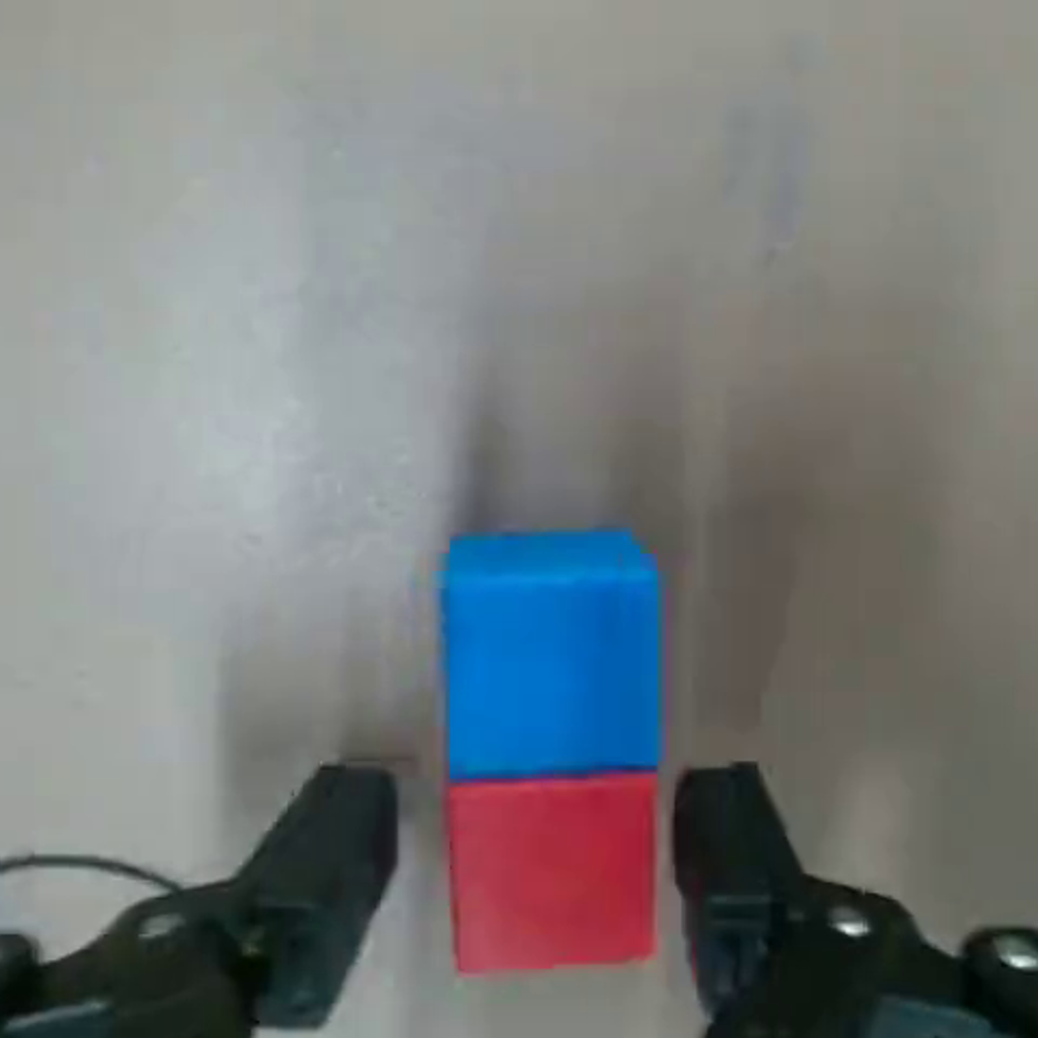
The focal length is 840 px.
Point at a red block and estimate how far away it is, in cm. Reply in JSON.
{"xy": [552, 855], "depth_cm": 13.6}
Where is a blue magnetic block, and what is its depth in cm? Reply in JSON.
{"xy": [552, 615], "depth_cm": 13.4}
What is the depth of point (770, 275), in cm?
16.3
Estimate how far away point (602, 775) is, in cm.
13.6
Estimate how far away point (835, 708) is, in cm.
17.6
